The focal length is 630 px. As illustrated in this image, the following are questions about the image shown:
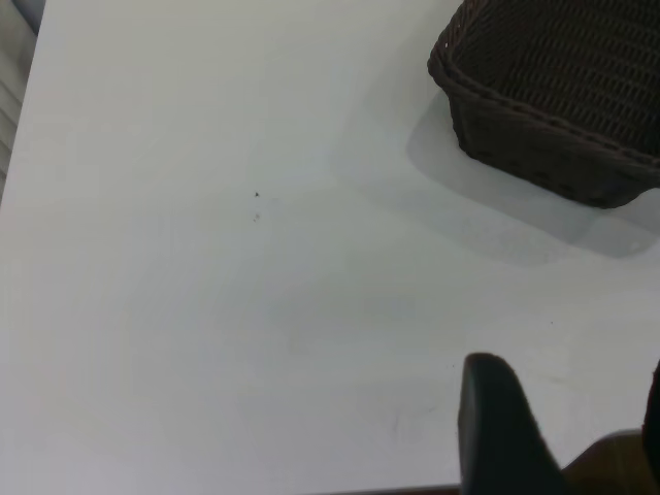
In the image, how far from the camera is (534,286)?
0.46 metres

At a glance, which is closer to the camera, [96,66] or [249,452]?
[249,452]

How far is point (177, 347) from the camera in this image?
456mm

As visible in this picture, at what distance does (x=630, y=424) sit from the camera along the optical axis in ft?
1.34

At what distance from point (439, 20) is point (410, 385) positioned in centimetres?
33.1

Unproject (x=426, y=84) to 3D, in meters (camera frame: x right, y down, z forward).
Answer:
(0.076, -0.146, 0.540)

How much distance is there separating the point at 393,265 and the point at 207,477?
0.641 feet

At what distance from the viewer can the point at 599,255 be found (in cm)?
46.1

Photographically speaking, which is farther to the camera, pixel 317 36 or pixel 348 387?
pixel 317 36

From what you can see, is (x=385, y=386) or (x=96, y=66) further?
(x=96, y=66)

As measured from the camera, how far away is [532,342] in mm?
438

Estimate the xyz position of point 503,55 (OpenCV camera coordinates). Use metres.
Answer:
(0.135, -0.162, 0.516)

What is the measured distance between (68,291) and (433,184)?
0.958ft

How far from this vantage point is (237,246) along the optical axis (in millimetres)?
487

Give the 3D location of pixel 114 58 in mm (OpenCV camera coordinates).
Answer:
(-201, -179, 579)

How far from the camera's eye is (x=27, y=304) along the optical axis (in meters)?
0.48

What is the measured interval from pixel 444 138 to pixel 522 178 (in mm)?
70

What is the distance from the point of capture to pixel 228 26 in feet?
1.92

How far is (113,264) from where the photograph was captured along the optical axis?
0.49 meters

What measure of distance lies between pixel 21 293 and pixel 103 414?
12.1 cm
